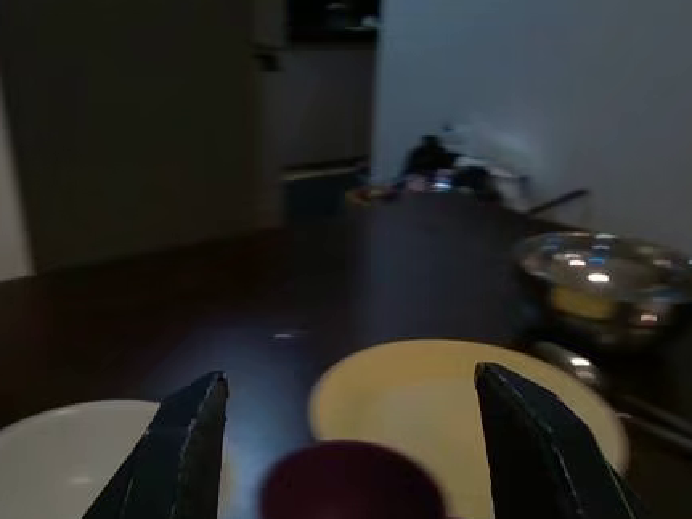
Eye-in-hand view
Question: distance from the surface at 524,331 to the surface at 363,233 (centimeters)? Answer in a sentence.
Answer: The vector from the surface at 524,331 to the surface at 363,233 has a length of 32.2 centimetres.

Question: From the camera, how far is the surface at 341,370 (centimeters)? Answer in a sentence.
Answer: In this image, the depth of the surface at 341,370 is roughly 52.1 centimetres.

Question: How much is the distance from the surface at 400,383 to the surface at 341,370 (centimeters)? Answer in a sentence.
Answer: Going straight from the surface at 400,383 to the surface at 341,370 covers 4.9 centimetres.

